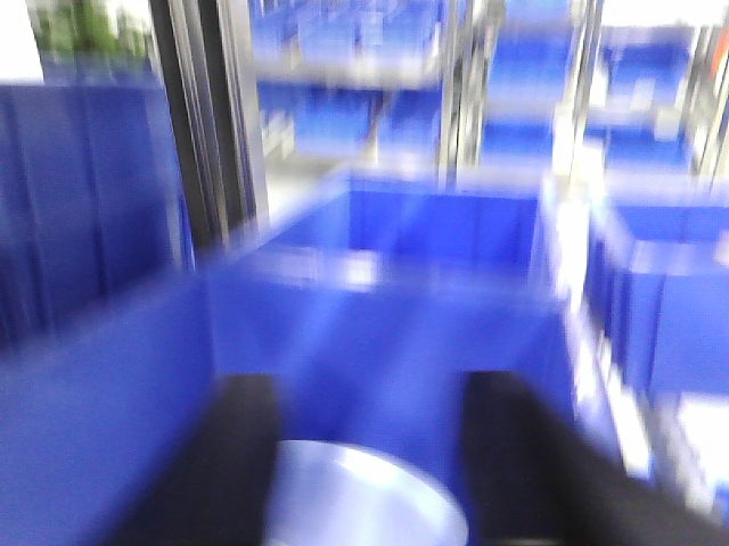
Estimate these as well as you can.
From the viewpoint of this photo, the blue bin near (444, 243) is 38 in away.
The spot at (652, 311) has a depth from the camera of 23 in.
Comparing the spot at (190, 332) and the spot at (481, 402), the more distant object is the spot at (190, 332).
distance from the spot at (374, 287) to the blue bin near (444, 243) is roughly 19 in
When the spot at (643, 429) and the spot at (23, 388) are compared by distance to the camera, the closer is the spot at (23, 388).
